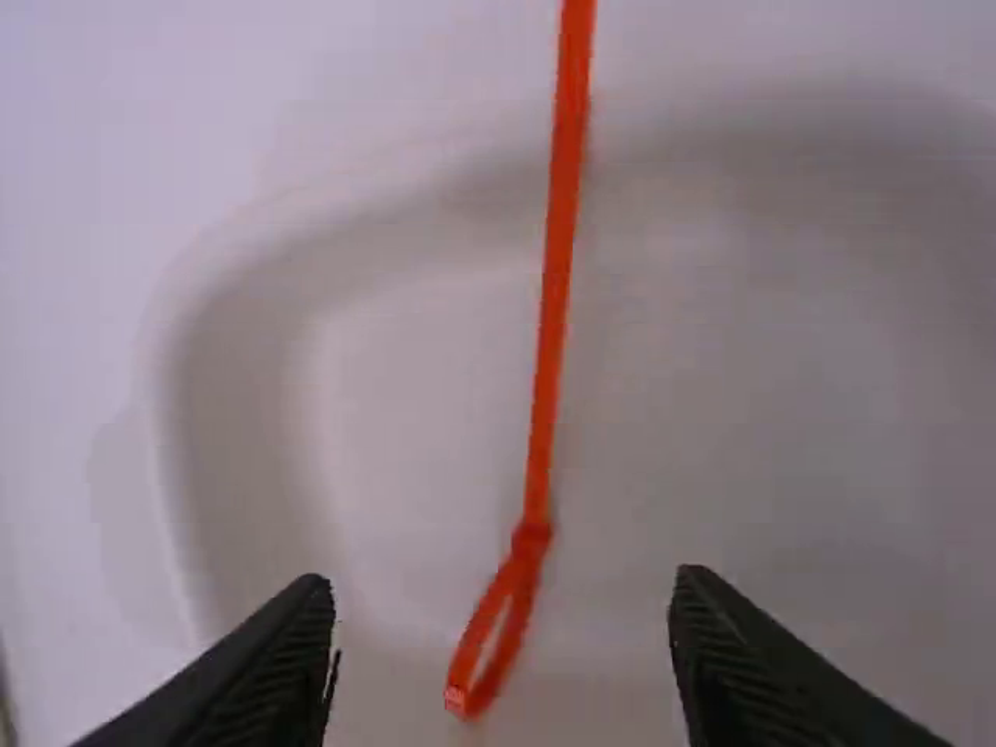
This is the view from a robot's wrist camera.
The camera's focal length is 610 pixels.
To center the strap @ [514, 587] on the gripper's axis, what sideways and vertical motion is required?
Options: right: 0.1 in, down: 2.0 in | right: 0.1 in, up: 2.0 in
right: 0.1 in, down: 2.0 in
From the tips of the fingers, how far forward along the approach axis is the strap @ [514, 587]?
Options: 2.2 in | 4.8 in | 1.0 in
2.2 in
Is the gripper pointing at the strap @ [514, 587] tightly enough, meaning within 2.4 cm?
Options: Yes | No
No
